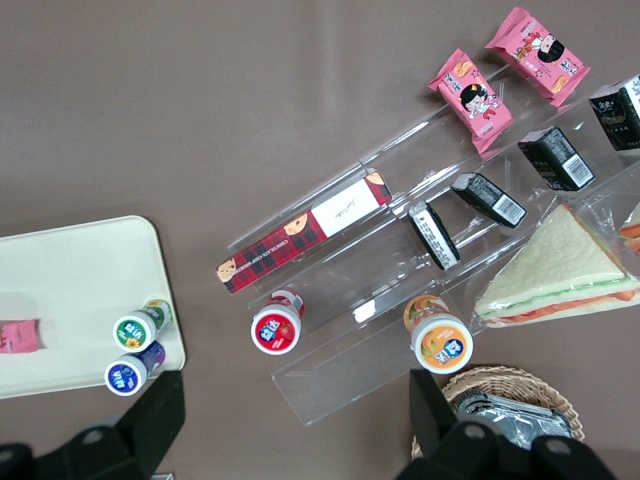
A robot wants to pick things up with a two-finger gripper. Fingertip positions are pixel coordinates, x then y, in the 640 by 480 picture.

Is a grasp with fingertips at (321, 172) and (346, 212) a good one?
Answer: No

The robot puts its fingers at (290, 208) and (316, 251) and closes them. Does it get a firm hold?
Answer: Yes

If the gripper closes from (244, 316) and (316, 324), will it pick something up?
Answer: Yes

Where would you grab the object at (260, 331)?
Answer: [[249, 309], [307, 336]]

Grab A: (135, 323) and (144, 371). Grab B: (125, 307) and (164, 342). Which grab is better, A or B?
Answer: B

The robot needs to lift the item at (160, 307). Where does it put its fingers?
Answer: [[128, 305], [159, 345]]

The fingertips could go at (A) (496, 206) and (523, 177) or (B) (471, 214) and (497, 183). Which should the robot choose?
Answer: B

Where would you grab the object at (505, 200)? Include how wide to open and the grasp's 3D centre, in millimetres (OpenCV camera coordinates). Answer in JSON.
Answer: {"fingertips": [[470, 216], [498, 182]], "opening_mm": 50, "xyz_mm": [188, -48, 451]}

